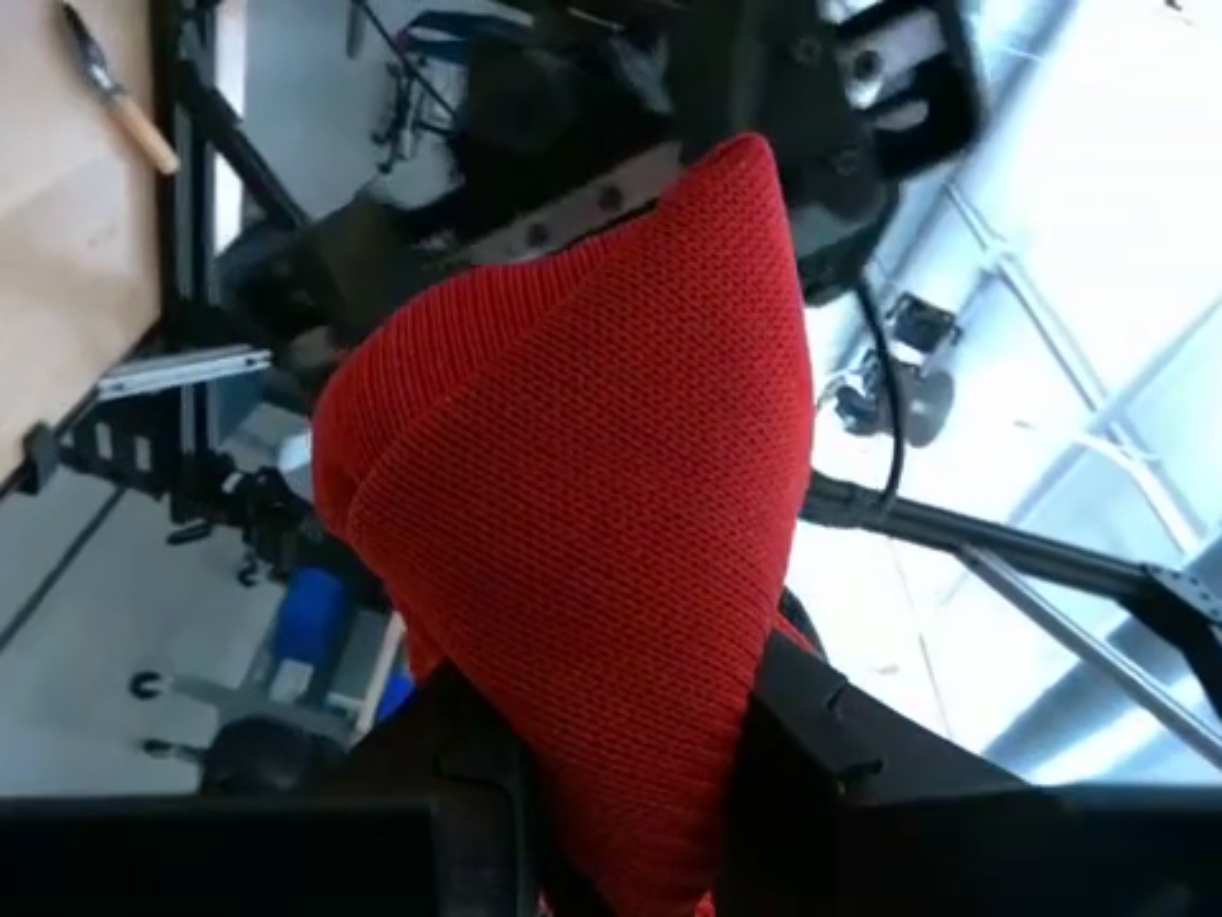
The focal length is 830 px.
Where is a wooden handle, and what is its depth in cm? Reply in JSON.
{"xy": [136, 123], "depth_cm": 59.5}
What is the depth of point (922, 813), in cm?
4.5
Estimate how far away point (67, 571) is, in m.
2.48
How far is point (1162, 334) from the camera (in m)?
2.63
